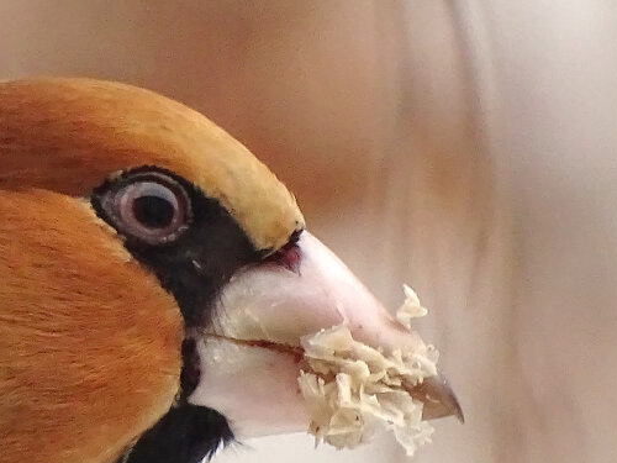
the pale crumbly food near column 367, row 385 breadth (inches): 0.4
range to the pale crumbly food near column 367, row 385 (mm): 153
